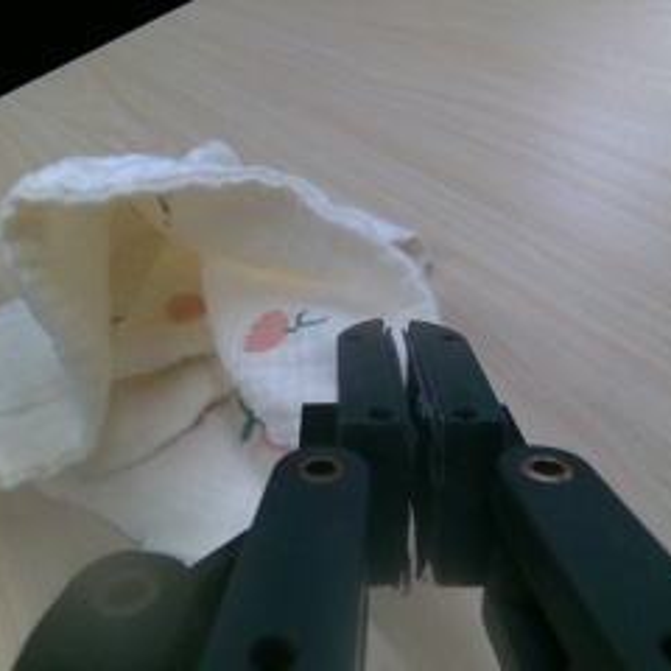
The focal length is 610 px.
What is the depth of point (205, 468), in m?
0.177
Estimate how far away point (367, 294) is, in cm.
17.2
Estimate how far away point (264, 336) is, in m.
0.169
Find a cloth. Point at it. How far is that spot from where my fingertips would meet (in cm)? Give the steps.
Where the fingertips would meet: pixel (391, 370), depth ≈ 11.2 cm
Cloth: pixel (239, 244), depth ≈ 17.4 cm
Ahead = object depth − fingertip depth = 17.4 − 11.2 = 6.2 cm
Right of the fingertips ≈ -3.8 cm
Down from the fingertips ≈ -3.2 cm
Distance = √(ahead² + right² + down²) = √(6.2² + (-3.8)² + (-3.2)²) = 7.9 cm
